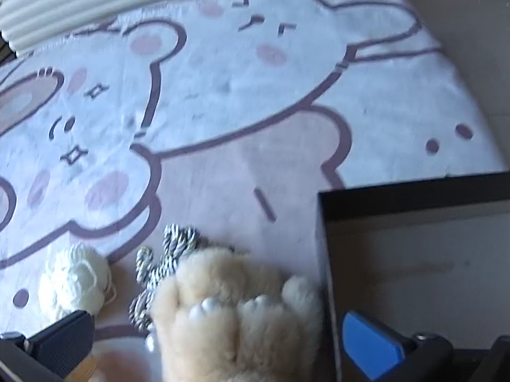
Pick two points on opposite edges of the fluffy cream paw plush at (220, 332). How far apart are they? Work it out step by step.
Physical size ≈ 10.6 cm
Endpoints: (156, 332), (320, 332)
Size in the image = 320 - 156 = 164 px
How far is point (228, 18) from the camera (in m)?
0.466
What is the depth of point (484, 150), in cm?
30.9
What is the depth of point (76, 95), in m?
0.465
